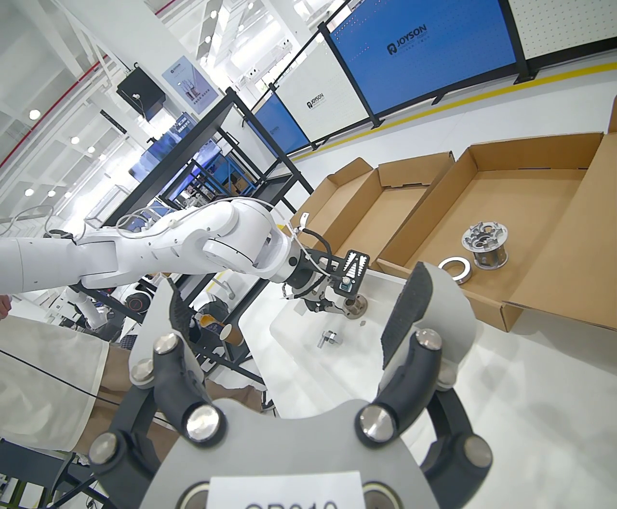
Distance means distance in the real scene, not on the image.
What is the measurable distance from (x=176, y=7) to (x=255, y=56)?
1549 millimetres

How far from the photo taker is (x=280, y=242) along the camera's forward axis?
0.365 m

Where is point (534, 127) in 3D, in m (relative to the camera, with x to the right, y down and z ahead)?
(1.135, -0.617, 1.052)

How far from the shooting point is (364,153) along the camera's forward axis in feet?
7.356

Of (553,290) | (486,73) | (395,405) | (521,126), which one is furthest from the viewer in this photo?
(486,73)

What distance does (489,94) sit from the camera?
148.9 centimetres

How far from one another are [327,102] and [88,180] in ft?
14.977

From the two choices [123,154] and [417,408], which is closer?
[417,408]

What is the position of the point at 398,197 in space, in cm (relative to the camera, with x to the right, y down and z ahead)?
(24.3, -13.8, 60.0)

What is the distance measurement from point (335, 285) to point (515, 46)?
1.997 meters

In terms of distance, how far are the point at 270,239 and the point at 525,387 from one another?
365mm

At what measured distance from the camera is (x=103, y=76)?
3.238 m

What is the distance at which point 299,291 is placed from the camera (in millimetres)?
398

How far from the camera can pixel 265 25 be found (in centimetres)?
375.6

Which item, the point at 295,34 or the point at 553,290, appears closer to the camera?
the point at 553,290

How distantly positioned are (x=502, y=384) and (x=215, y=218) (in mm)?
410

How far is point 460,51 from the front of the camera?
4.853ft

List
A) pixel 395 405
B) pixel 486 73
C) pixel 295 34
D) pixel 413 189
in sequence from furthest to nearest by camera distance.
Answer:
pixel 295 34, pixel 486 73, pixel 413 189, pixel 395 405

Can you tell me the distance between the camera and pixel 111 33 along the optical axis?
92.41 inches

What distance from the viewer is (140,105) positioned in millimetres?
2960

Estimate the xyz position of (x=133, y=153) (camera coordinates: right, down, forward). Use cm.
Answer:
(-320.7, -182.1, 413.9)

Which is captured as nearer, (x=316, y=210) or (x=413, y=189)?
(x=413, y=189)

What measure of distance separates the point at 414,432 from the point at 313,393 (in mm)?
183
